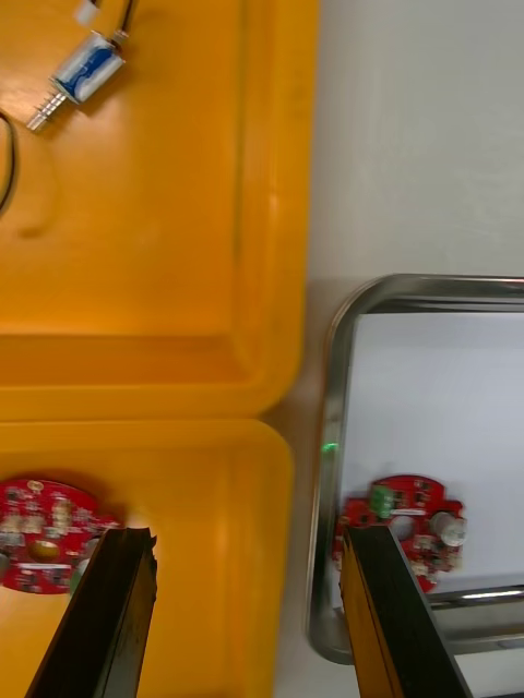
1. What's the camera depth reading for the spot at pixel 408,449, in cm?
27.7 centimetres from the camera.
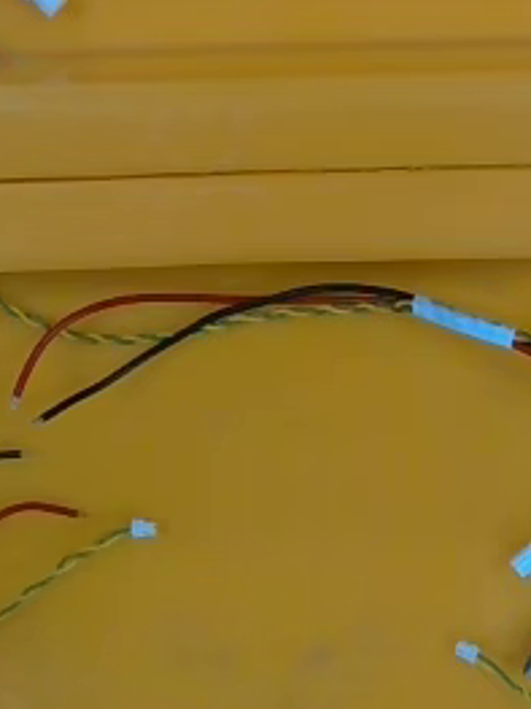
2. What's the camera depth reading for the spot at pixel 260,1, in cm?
23.3 centimetres from the camera.
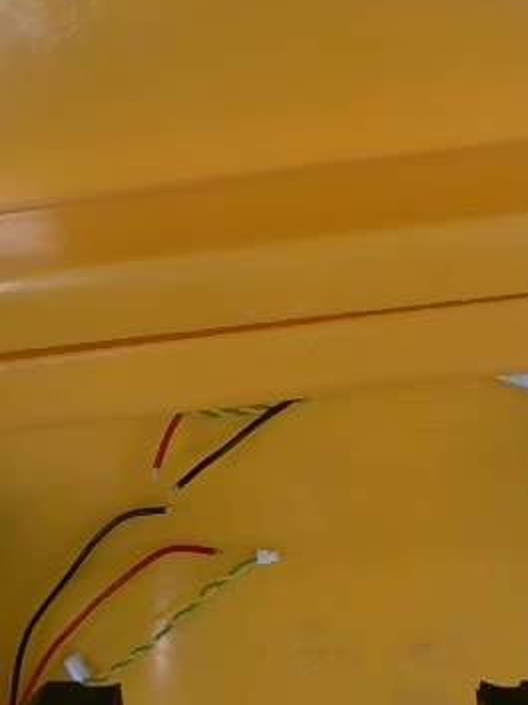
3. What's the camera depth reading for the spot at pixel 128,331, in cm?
15.2 centimetres from the camera.
